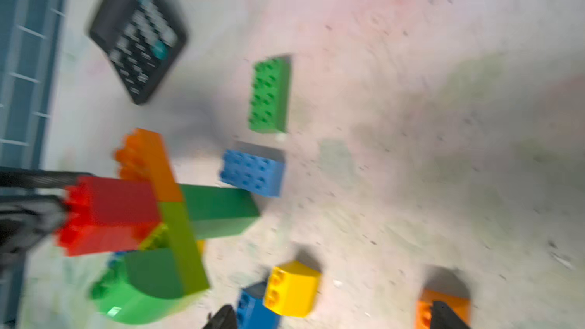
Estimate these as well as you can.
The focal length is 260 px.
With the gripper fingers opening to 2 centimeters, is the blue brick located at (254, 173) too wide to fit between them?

Yes.

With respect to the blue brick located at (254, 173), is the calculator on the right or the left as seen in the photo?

Left.

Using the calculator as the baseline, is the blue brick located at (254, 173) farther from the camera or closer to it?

Closer.

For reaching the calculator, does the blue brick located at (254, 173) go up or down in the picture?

Up.

